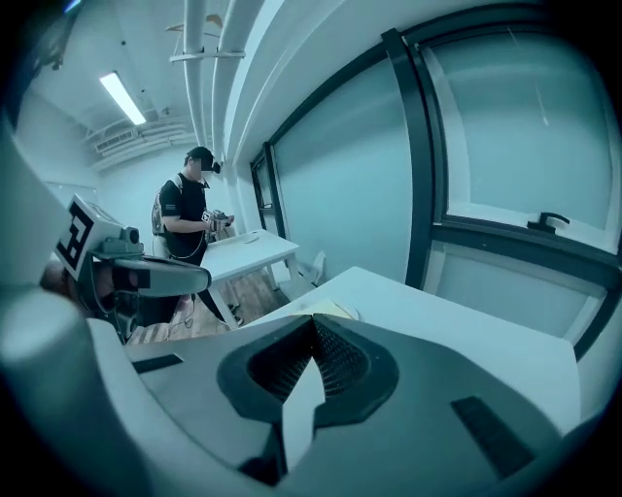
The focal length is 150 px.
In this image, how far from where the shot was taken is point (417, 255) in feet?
1.814

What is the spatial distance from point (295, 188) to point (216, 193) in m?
2.539

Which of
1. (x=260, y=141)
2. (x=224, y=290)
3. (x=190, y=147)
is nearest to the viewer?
(x=260, y=141)

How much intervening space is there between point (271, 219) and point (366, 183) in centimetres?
183.1

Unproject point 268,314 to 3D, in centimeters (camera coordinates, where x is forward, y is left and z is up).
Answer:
(40.6, 13.1, -20.4)

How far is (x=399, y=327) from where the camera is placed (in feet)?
0.967

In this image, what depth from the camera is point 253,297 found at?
1687mm

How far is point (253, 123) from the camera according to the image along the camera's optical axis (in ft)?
3.472

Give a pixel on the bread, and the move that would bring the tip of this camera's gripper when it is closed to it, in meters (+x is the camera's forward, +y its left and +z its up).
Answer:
(328,309), offset (0.287, -0.053, -0.123)

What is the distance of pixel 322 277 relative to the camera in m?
1.510

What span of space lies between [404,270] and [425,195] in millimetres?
417

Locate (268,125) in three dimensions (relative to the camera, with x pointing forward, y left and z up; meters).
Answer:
(1.151, 0.423, 1.168)

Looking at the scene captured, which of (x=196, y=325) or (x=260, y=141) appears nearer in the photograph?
(x=196, y=325)

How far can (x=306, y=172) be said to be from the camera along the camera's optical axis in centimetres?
118.8

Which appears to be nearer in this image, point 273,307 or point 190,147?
point 273,307

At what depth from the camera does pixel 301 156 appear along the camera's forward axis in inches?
46.23

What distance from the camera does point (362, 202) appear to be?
2.700 ft

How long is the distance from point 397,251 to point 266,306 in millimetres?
1387
